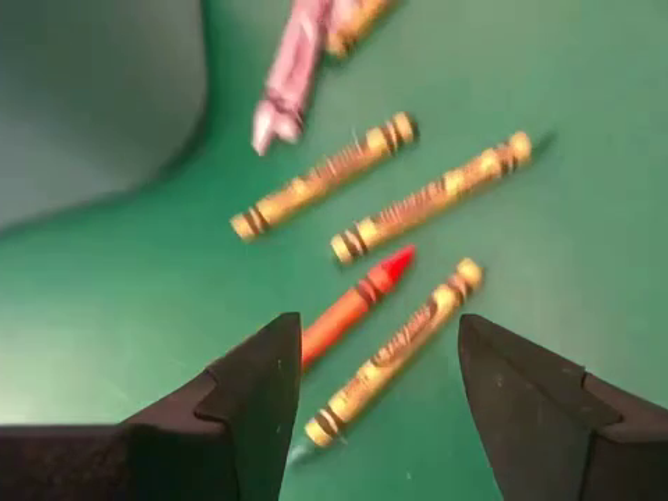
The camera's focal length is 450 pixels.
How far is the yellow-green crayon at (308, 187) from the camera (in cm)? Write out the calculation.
Actual size ≈ 8.0 cm
Edges: (236, 233), (414, 121)
Size in pixels = √((414 − 236)² + (233 − 121)²) = 210 px
Distance from the camera = focal length × actual size ÷ size in pixels = 450 × 8.0 ÷ 210 = 17.1 cm
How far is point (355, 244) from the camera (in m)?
0.16
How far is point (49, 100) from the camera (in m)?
0.13
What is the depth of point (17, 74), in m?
0.12
